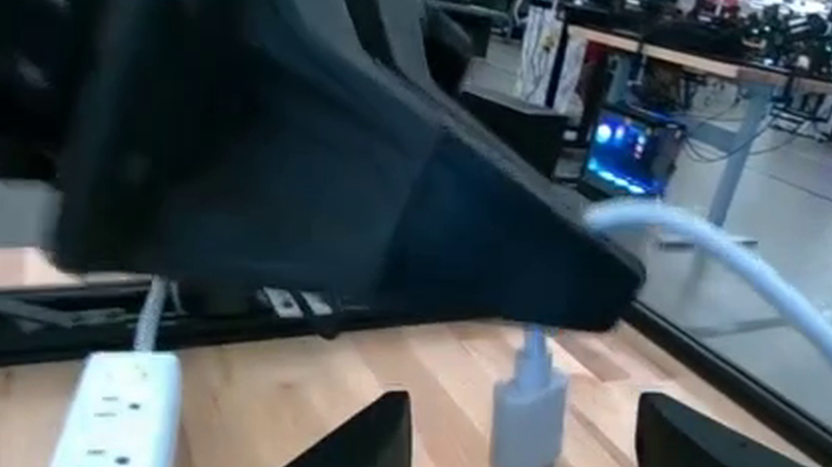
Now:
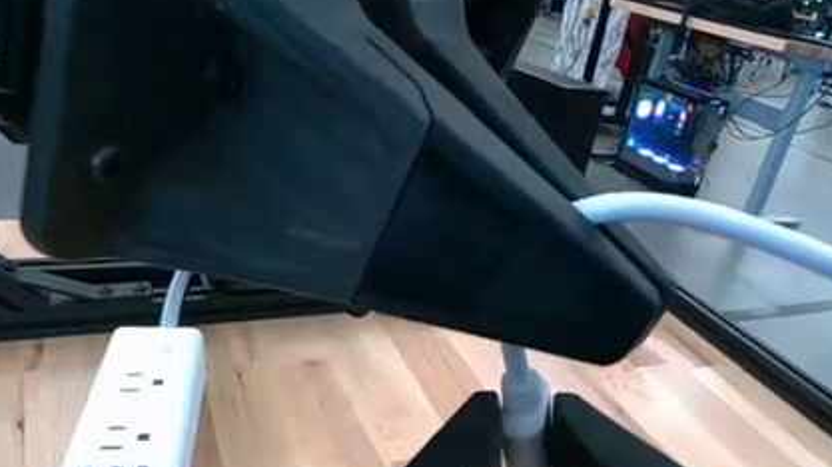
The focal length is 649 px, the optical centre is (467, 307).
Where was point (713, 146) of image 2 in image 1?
[671, 168]
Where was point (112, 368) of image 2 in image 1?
[87, 393]
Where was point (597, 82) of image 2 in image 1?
[558, 108]
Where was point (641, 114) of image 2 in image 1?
[601, 138]
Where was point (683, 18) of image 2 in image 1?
[639, 46]
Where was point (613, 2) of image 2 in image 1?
[571, 30]
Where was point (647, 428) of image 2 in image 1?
[616, 440]
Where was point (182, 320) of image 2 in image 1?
[157, 344]
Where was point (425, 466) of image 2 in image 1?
on the gripper
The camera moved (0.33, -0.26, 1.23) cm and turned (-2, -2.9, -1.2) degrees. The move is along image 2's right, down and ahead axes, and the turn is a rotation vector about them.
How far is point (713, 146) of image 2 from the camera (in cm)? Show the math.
Same point in image 1: (671, 168)
Lens distortion: small
With the camera's turn undone = (671, 168) rotated by (2, 2.9, 1.2) degrees = (713, 146)
Shift in x = 713 - 713 = 0 px, too small to triangulate
Estimated depth ≈ 341.1 cm
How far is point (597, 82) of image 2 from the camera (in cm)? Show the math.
Same point in image 1: (558, 108)
Lens distortion: small
With the camera's turn undone = (558, 108) rotated by (2, 2.9, 1.2) degrees = (597, 83)
Shift in y = 83 - 82 = 1 px, too small to triangulate
Estimated depth ≈ 418.9 cm
